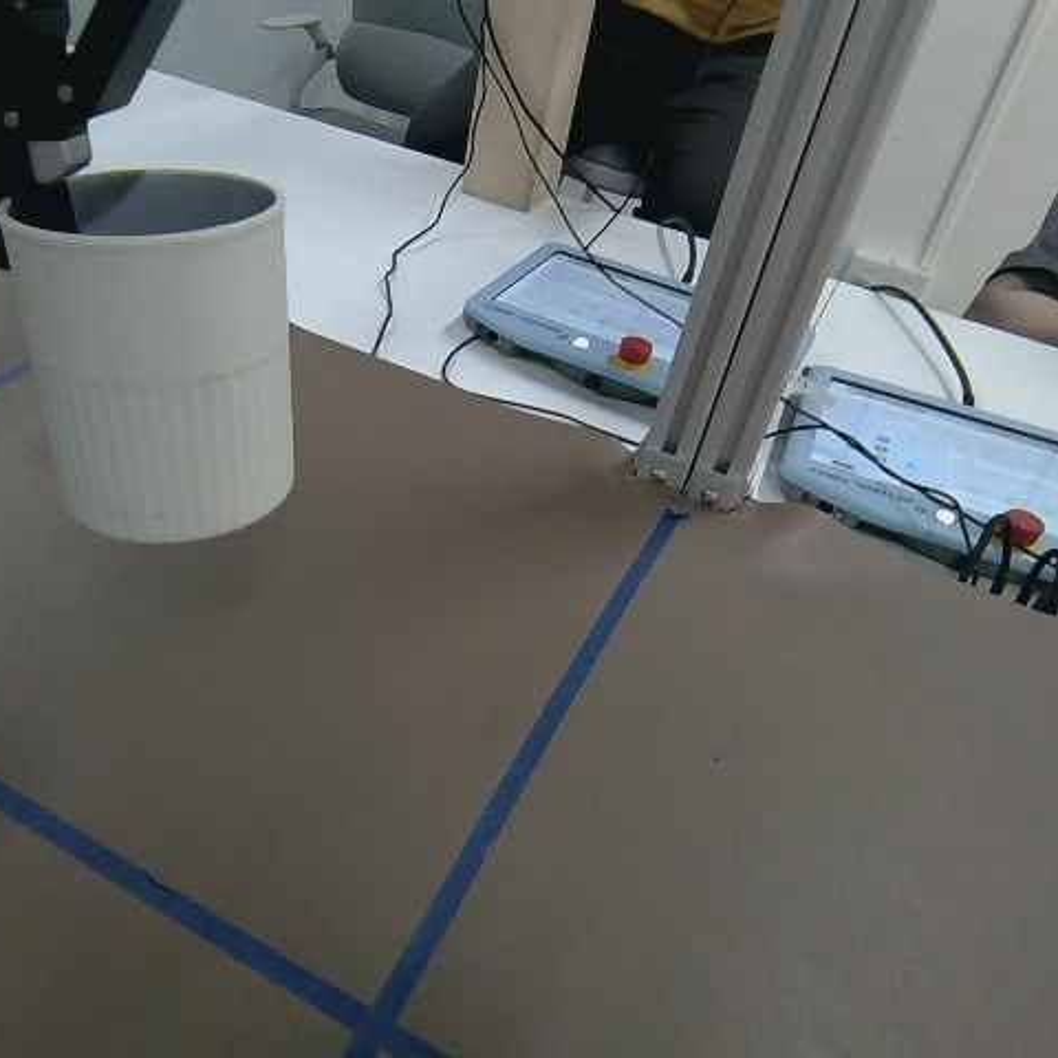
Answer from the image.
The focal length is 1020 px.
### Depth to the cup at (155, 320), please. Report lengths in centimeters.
32.9 centimeters

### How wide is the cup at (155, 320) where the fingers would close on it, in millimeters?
87 millimeters

